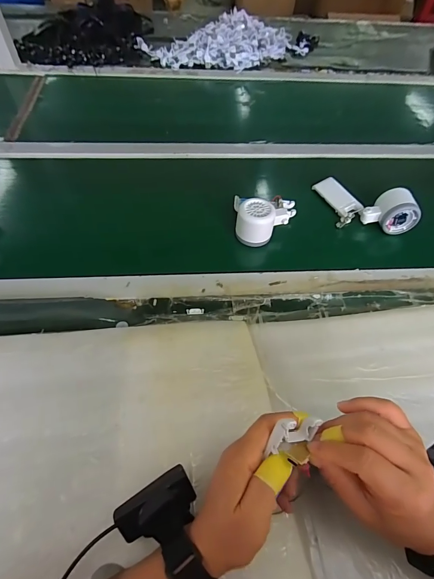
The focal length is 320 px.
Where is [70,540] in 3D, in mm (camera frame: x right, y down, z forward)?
(-134, 231, 278)

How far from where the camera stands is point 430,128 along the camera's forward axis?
3.520 feet

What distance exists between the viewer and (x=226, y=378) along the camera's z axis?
1.234 ft

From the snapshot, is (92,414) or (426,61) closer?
(92,414)

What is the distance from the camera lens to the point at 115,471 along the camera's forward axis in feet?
1.03

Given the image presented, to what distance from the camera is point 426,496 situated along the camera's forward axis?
0.696ft

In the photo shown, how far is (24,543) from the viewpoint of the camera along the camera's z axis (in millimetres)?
274

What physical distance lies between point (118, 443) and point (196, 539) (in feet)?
0.44

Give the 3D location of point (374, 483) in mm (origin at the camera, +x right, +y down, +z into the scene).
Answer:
(111, 138, 217)

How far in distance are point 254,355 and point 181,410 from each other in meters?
0.11

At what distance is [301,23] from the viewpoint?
1108 millimetres

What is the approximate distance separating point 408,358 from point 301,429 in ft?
0.77

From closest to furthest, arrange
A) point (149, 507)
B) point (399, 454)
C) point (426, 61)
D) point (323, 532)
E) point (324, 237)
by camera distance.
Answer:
point (399, 454) < point (149, 507) < point (323, 532) < point (324, 237) < point (426, 61)

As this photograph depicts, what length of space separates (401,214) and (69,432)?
56.8 cm

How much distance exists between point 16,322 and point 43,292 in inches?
2.08

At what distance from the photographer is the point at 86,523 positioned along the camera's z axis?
288 mm

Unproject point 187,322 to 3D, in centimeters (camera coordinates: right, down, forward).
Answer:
(-3.8, 4.6, 42.3)

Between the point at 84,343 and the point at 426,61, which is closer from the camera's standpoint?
the point at 84,343

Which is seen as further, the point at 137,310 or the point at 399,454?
the point at 137,310

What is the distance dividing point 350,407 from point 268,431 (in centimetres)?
7.9

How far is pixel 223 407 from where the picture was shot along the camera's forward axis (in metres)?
0.35

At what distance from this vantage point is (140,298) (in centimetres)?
44.7

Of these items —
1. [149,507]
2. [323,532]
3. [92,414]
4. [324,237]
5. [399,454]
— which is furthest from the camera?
[324,237]
